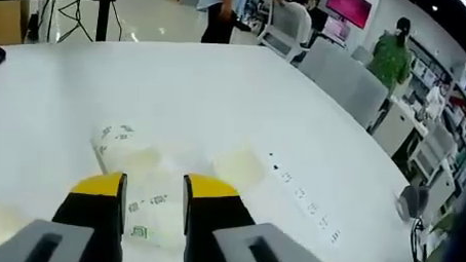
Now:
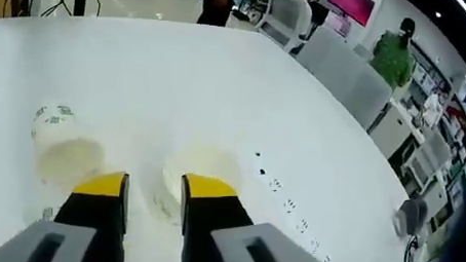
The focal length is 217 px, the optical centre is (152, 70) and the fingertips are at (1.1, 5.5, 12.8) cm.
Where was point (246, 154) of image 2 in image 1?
[262, 155]
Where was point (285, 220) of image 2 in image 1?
[297, 203]
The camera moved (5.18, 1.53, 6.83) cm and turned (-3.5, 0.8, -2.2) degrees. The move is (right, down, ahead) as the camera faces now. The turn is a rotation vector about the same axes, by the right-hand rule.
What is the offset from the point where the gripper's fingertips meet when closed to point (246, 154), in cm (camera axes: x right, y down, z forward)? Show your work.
Match in image 1: (262, 155)
Lens distortion: too large to triangulate
Depth ≈ 30.2 cm
Right of the camera ≈ 14.8 cm
Down from the camera ≈ 13.2 cm
Offset = (right, down, depth) - fingertips = (14.8, 13.2, 30.2) - (1.1, 5.5, 12.8) = (13.7, 7.7, 17.4) cm
If I closed now, would that point be between the fingertips? no
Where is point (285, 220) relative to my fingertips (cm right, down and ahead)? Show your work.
Match in image 1: (297, 203)
Lens distortion: too large to triangulate
Depth ≈ 20.7 cm
Right of the camera ≈ 18.7 cm
Down from the camera ≈ 21.0 cm
Offset = (right, down, depth) - fingertips = (18.7, 21.0, 20.7) - (1.1, 5.5, 12.8) = (17.6, 15.5, 7.9) cm
If I closed now, would that point be between the fingertips? no
